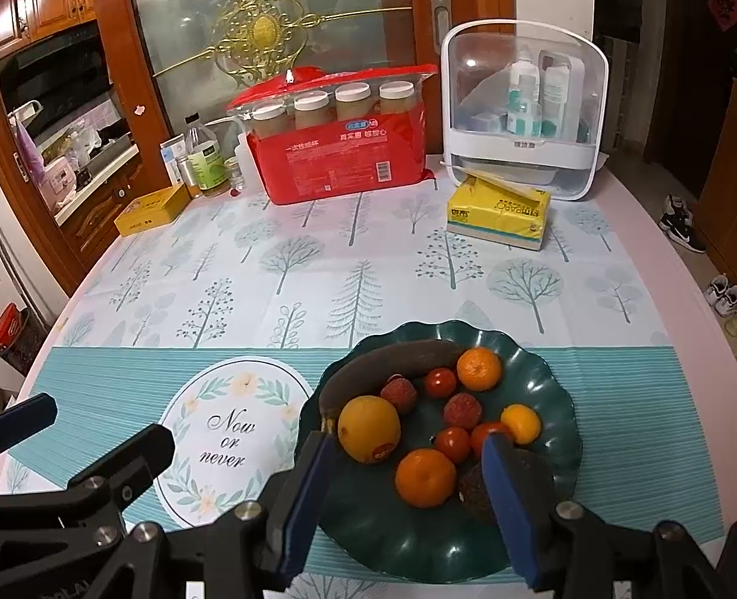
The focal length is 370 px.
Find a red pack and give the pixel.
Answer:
(341, 153)

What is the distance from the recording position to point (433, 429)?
29.7cm

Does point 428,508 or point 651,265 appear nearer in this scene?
point 428,508

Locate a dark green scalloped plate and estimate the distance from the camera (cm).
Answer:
[555, 388], 28.3 cm

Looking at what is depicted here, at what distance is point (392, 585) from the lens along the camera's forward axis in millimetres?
213

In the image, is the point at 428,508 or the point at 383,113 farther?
the point at 383,113

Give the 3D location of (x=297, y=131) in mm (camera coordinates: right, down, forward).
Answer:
(-116, -267, 525)

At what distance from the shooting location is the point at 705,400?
0.25m

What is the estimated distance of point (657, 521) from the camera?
191mm

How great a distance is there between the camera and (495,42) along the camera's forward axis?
1.460ft

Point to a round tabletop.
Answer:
(674,269)

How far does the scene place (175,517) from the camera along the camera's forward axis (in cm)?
27.2

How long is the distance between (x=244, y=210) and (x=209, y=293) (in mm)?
230

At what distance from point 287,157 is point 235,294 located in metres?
0.24

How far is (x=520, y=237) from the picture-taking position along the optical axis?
45.0 centimetres

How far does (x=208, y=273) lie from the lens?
534 mm

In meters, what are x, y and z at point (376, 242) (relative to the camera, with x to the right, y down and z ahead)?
(0.011, -0.081, 0.514)

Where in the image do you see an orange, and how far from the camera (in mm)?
[369,428], 264 mm

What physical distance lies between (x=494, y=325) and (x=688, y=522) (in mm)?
294

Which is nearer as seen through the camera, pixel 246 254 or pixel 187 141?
pixel 246 254

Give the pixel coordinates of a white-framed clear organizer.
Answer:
(525, 109)

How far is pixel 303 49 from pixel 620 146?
10.162ft

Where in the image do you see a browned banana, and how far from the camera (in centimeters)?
[388, 361], 32.3 centimeters
